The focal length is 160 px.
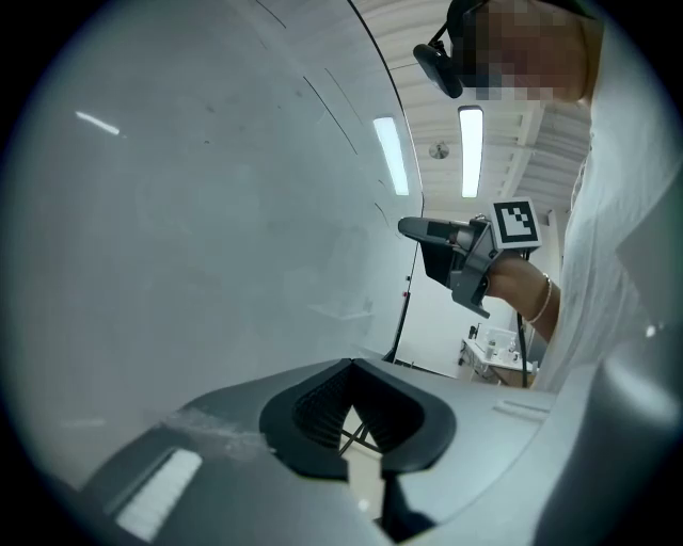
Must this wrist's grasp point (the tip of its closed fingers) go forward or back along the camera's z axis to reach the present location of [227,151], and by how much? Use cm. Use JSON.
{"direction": "back", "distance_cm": 2.1}

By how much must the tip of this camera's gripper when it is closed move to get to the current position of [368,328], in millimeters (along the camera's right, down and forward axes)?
(58, 90, 299)

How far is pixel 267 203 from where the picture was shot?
12.9 cm

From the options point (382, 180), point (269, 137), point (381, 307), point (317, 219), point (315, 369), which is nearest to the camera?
point (315, 369)

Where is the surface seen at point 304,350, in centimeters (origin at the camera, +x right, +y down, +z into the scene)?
(-5.4, 10.5, 20.7)

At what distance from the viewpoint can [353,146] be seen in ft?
0.72

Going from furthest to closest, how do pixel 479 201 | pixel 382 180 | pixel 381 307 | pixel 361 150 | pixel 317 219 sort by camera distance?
1. pixel 479 201
2. pixel 381 307
3. pixel 382 180
4. pixel 361 150
5. pixel 317 219

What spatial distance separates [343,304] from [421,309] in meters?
2.19

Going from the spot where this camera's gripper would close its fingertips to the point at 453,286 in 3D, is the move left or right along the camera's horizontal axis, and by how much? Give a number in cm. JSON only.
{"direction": "right", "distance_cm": 14.8}

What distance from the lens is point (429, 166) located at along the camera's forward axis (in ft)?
5.16

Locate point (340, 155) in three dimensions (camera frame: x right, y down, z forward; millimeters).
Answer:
(-4, -170, 198)

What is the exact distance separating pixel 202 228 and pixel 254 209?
0.04 m

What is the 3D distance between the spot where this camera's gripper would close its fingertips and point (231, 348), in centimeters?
11.0

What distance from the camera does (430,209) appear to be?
2.27 metres

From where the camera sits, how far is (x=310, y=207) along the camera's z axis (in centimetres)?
17.3

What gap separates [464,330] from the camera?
1837 millimetres

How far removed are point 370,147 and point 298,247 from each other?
26.0 centimetres

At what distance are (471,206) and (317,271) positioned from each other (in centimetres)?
263.8

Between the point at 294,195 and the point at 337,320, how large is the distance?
0.20 m

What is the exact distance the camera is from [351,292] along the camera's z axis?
11.51 inches

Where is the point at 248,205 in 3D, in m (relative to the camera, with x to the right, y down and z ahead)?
(-0.079, -0.057, 0.115)

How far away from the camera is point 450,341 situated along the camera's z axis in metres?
1.89

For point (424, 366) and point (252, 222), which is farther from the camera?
point (424, 366)

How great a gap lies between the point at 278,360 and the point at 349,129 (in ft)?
1.11

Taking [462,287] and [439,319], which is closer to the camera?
[462,287]

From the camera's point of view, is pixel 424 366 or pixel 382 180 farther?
pixel 424 366

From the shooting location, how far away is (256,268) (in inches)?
5.24
